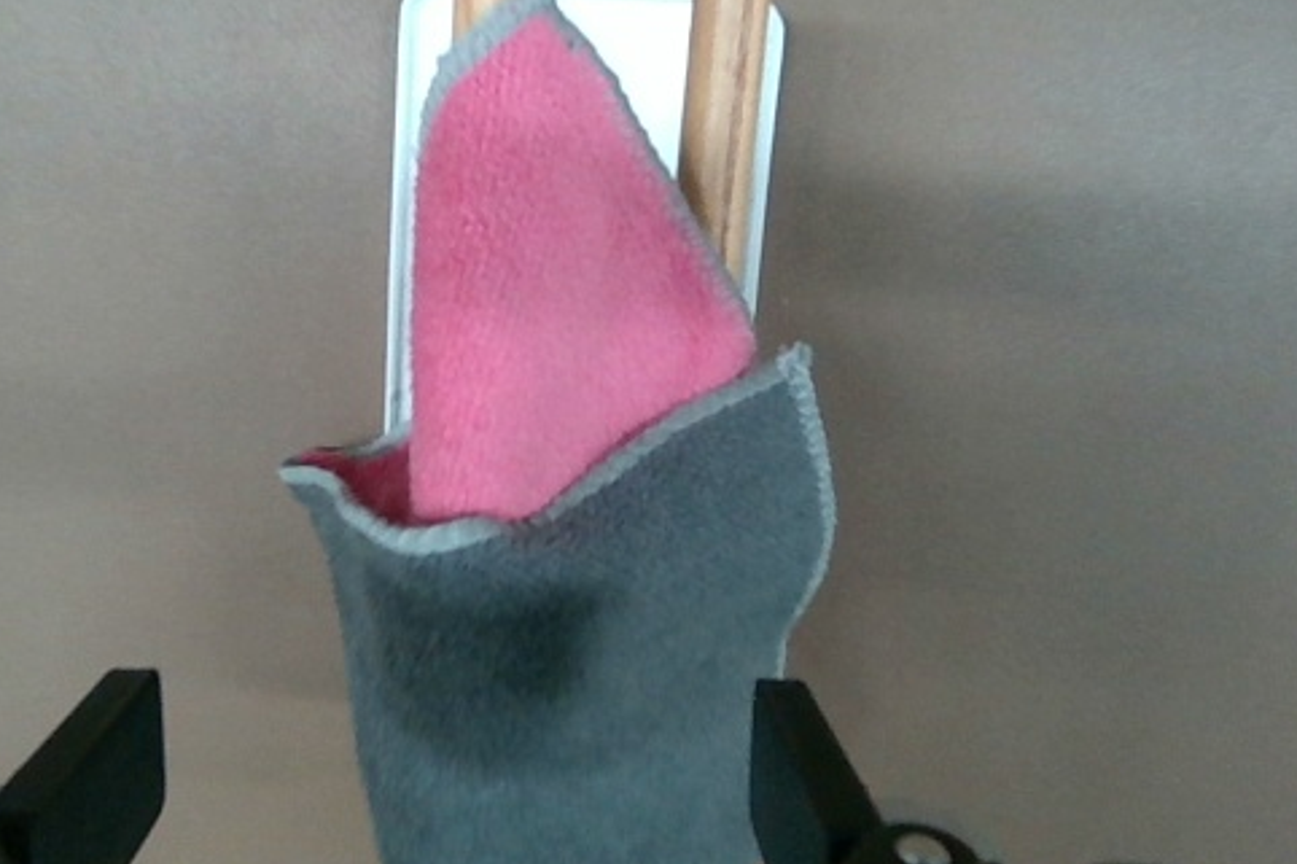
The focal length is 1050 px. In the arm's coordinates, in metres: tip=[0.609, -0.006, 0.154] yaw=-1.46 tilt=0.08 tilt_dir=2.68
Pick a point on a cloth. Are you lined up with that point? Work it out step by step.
Cloth: pixel (571, 711)
Going straight down, the gripper lands at: (474, 666)
Gap right in the image: about 0.018 m
Gap up in the image: about -0.013 m
Image right, in the arm's axes = (cos(yaw), sin(yaw)) = (cos(-1.46), sin(-1.46)) = (0.111, -0.994)
Image up, in the arm's axes = (-sin(yaw), cos(yaw)) = (0.994, 0.111)
Move = gap right * image right + gap up * image up = 0.018 * (0.111, -0.994) + (-0.013) * (0.994, 0.111) = (-0.011, -0.019) m
Target = tip + move = (0.609, -0.006) + (-0.011, -0.019) = (0.598, -0.025) m
Distance to move = sqrt((-0.011)^2 + (-0.019)^2) = 0.022 m
Lined up (within 0.02 m)? 0.022 >= 0.02, so no
